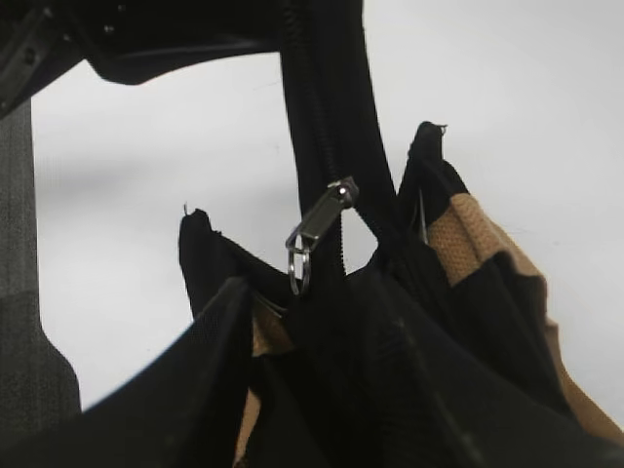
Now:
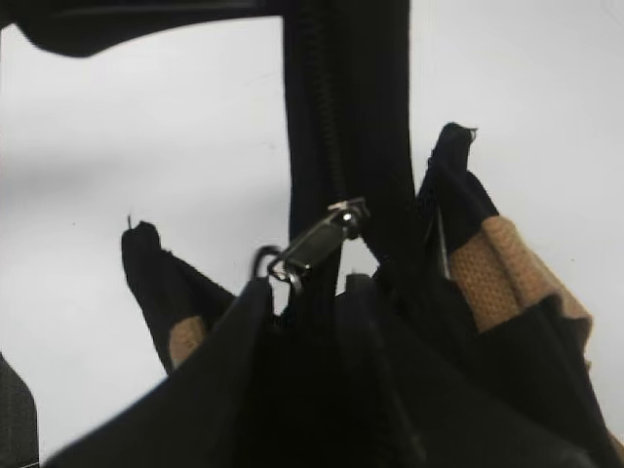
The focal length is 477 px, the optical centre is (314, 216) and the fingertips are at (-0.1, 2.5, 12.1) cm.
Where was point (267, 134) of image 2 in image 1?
[273, 136]
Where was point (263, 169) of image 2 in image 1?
[272, 166]
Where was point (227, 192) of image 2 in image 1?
[242, 188]
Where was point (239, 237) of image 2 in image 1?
[254, 228]
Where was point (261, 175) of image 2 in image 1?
[271, 172]
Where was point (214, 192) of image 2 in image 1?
[231, 189]
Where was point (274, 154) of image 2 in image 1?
[279, 153]
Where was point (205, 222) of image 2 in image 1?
[225, 216]
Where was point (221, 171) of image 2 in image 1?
[236, 170]
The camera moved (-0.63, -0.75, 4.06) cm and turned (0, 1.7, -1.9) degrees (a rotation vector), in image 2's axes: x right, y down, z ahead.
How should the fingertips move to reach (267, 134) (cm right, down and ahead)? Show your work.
Same point in image 1: (273, 136)
Lens distortion: small
With the camera's turn undone = (273, 136) rotated by (0, -1.7, 1.9) degrees = (261, 134)
Shift in x = 261 - 267 = -6 px, too small to triangulate
Depth by eye ≈ 36.6 cm
Right of the camera = (x - centre x) × depth / focal length = (267 - 314) × 36.6 / 477 = -3.6 cm
Down from the camera = (y - centre y) × depth / focal length = (134 - 216) × 36.6 / 477 = -6.3 cm
From the fingertips = (right, down, depth) - fingertips = (-3.6, -6.3, 36.6) - (-0.1, 2.5, 12.1) = (-3.5, -8.8, 24.5) cm
Would the fingertips close on that exact spot? no
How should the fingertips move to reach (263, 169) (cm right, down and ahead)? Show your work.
Same point in image 1: (272, 166)
Lens distortion: small
With the camera's turn undone = (272, 166) rotated by (0, -1.7, 1.9) degrees = (259, 164)
Shift in y = 164 - 169 = -5 px, too small to triangulate
Depth by eye ≈ 35.5 cm
Right of the camera = (x - centre x) × depth / focal length = (263 - 314) × 35.5 / 477 = -3.8 cm
Down from the camera = (y - centre y) × depth / focal length = (169 - 216) × 35.5 / 477 = -3.5 cm
From the fingertips = (right, down, depth) - fingertips = (-3.8, -3.5, 35.5) - (-0.1, 2.5, 12.1) = (-3.7, -6.0, 23.4) cm
Would the fingertips close on that exact spot? no
